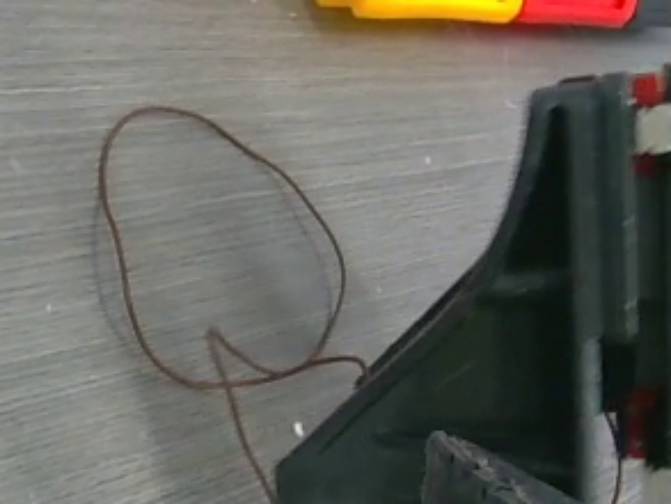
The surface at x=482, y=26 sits 53.0 cm from the camera.
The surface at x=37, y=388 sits 25.2 cm from the camera.
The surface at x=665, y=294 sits 19.5 cm from the camera.
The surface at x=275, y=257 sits 34.0 cm from the camera.
